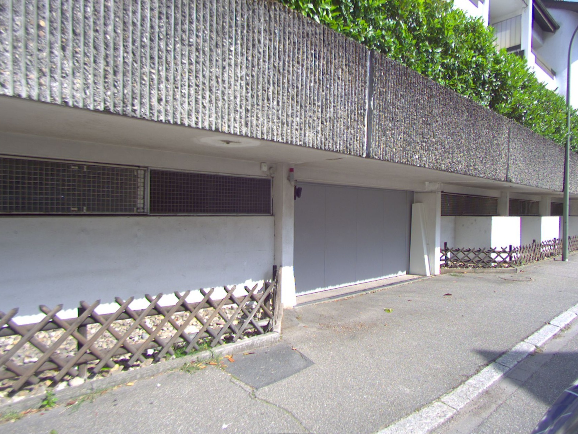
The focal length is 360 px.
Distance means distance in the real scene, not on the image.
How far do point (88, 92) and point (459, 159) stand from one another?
571cm

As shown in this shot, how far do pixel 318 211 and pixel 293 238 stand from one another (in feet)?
4.57

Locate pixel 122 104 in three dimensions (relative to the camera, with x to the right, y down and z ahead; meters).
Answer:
(-1.21, -0.78, 2.59)

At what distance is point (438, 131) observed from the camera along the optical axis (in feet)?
18.6

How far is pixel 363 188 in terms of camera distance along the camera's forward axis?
7.92 metres

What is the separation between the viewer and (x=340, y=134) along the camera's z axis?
13.7ft

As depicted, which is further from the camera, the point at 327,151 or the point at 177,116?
the point at 327,151

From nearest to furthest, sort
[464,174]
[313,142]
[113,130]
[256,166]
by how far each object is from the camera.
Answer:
[113,130] < [313,142] < [256,166] < [464,174]

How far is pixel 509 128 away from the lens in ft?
25.5

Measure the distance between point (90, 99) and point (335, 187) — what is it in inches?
212

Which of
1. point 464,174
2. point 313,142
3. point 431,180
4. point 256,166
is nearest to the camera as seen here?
point 313,142

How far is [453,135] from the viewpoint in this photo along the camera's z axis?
603 cm

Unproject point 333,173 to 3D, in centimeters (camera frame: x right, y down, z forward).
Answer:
(83, -77, 668)

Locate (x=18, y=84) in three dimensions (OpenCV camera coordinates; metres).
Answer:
(-1.66, -0.78, 2.20)

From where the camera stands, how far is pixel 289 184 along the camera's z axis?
18.9ft

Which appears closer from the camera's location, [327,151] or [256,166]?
[327,151]

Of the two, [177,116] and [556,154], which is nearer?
[177,116]

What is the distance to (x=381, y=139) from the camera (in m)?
4.71

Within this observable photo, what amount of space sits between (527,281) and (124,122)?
8.29m

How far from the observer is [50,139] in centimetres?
379

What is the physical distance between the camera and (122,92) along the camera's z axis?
2.59 metres

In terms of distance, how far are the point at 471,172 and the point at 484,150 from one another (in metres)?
0.68

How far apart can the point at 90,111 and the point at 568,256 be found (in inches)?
520
